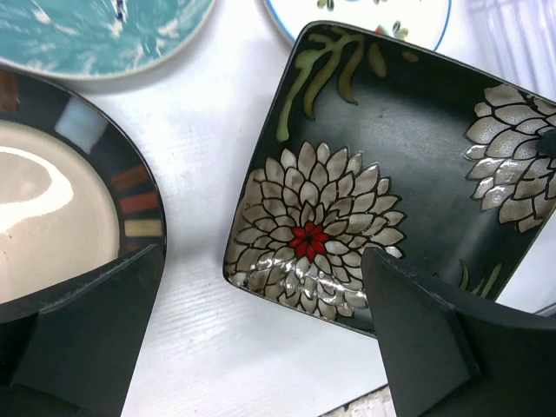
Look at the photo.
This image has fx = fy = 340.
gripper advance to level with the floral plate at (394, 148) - 0.085m
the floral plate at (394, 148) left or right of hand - Right
